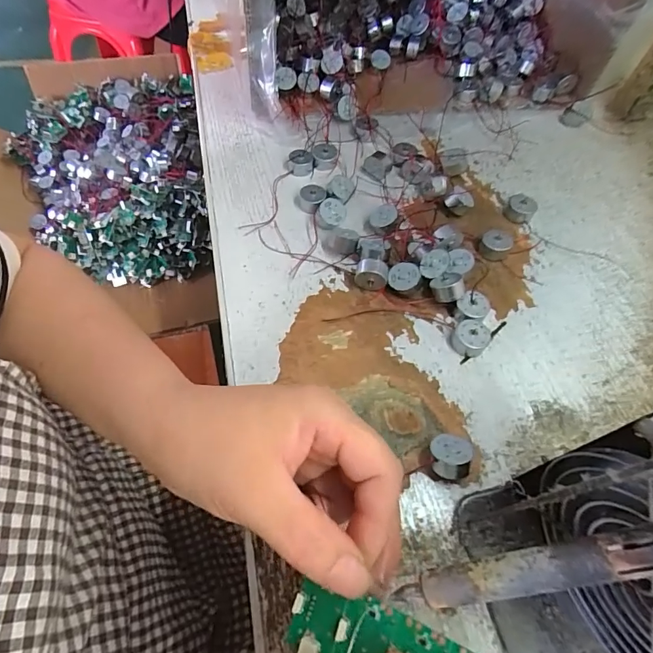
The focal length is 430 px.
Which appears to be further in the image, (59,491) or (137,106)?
(137,106)

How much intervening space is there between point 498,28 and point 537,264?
1.110ft

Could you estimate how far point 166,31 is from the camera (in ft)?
3.459

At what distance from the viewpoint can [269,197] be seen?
378 mm

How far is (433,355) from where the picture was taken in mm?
310

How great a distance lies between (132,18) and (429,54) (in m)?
0.968

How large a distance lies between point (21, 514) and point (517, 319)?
12.86 inches

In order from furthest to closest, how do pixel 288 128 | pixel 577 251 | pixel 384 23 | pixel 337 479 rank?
pixel 384 23
pixel 288 128
pixel 577 251
pixel 337 479

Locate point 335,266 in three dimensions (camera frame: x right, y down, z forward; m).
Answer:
(0.006, -0.049, 0.342)

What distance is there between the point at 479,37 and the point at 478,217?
0.891ft

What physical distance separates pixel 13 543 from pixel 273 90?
0.407 m

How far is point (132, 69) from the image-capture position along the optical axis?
26.99 inches

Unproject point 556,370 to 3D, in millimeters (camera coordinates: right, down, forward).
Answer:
(157, 28, 313)

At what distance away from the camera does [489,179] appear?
0.413 meters

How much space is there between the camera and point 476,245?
36.4 centimetres

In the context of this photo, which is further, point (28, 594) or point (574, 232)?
point (574, 232)

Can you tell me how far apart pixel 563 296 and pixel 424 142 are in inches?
8.20

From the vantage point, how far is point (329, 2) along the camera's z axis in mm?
460

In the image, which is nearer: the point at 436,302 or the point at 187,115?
the point at 436,302

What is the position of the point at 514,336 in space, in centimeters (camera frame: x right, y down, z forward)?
(13.5, 0.6, 32.4)

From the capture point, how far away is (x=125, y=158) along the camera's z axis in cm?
57.0

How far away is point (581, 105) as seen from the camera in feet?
1.498

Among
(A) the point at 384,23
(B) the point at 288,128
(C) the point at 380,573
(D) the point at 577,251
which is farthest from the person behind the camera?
(A) the point at 384,23
